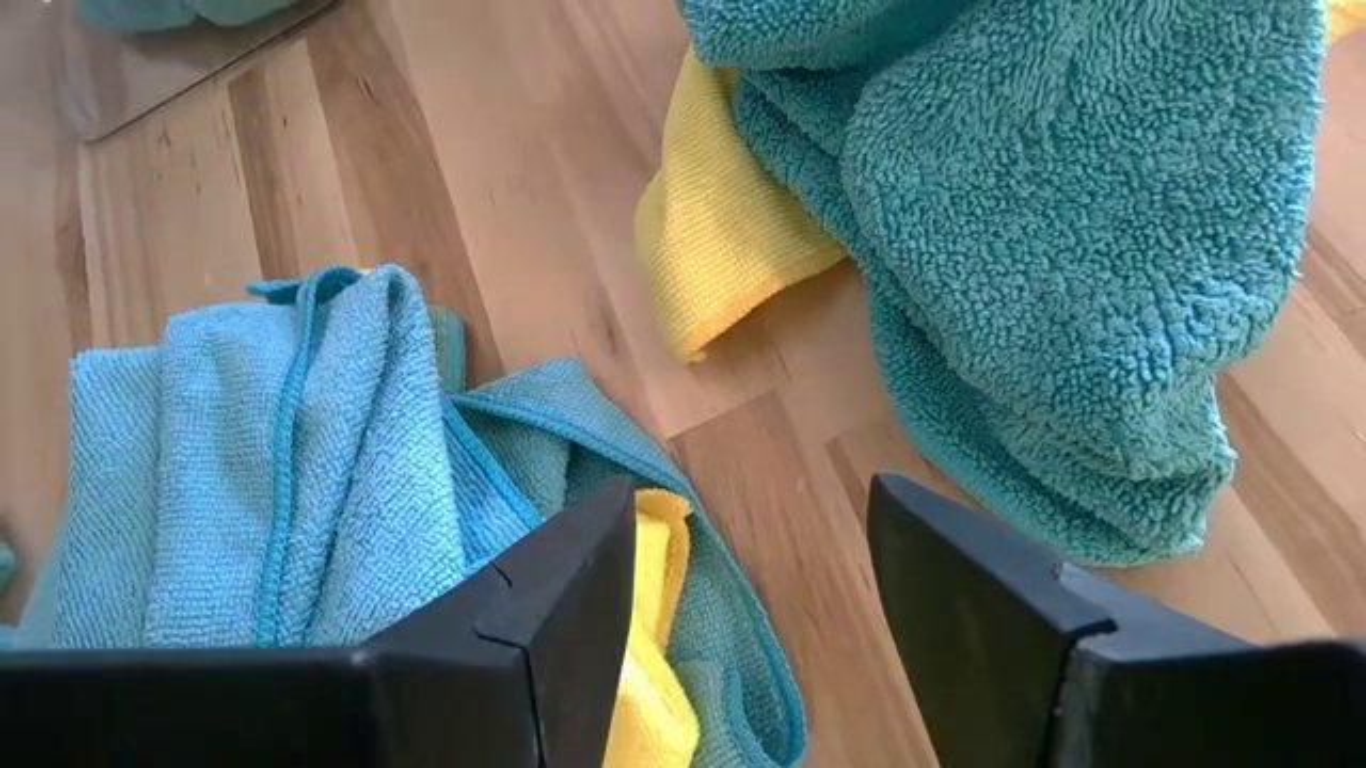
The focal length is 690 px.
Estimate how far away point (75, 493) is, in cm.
19.4
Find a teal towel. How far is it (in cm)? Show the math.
Position in the image: (1068, 235)
Edge pixels: (652, 183), (1287, 293)
Apparent span = √((1287 − 652)² + (293 − 183)²) = 644 px
True span ≈ 16.1 cm
Depth = focal length × true span / apparent span = 690 × 16.1 / 644 = 17.3 cm
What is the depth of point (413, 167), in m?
0.276
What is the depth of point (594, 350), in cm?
23.3
